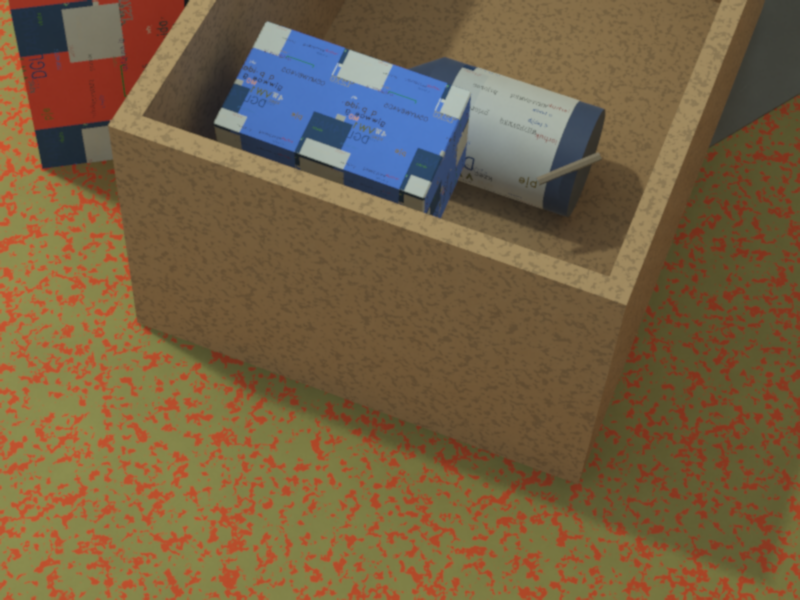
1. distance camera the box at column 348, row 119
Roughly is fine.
88cm.
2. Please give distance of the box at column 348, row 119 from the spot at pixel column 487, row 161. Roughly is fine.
13cm.
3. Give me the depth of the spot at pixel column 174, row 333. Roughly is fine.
96cm.
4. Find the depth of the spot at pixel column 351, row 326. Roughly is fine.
89cm.
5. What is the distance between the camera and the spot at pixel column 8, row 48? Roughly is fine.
108cm.
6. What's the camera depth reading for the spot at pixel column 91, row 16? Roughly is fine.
94cm.
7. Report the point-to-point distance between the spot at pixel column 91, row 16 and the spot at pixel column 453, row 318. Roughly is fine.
27cm.
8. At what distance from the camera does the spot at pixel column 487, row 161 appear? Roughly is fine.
99cm.
